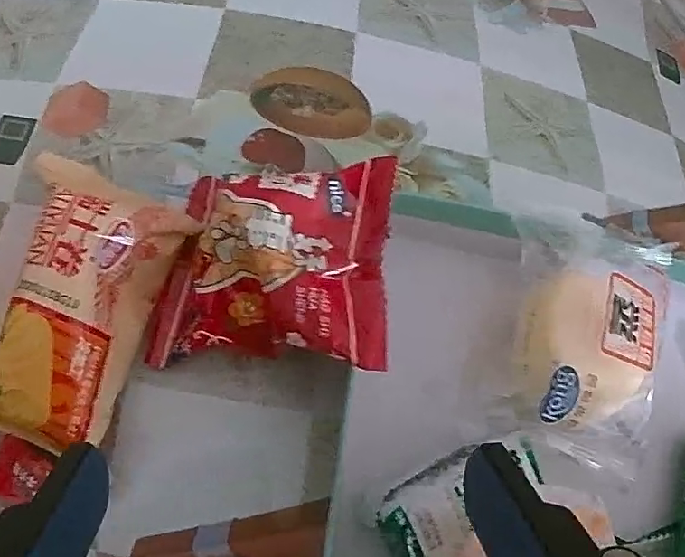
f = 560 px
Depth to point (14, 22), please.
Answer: 22.4 centimetres
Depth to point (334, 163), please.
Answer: 22.7 centimetres
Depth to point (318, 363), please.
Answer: 19.6 centimetres
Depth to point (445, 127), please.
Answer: 24.6 centimetres
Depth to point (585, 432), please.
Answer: 16.6 centimetres
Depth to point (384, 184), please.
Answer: 17.4 centimetres
